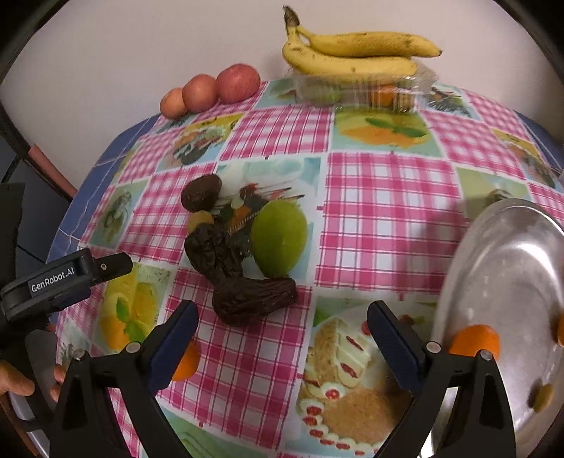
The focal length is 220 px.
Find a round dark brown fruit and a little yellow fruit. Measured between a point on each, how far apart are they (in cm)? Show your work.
Round dark brown fruit: pixel (202, 197), depth ≈ 18.1 cm
Little yellow fruit: pixel (200, 220), depth ≈ 17.4 cm
Offset across the image ≈ 2.1 cm
Depth offset = 18.1 − 17.4 = 0.7 cm
Total distance = √(offset across the image² + depth offset²) = √(2.1² + 0.7²) = 2.2 cm
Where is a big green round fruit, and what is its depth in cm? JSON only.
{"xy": [279, 238], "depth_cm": 13.3}
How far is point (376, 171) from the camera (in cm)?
16.7
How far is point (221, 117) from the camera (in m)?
0.293
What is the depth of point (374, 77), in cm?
16.9
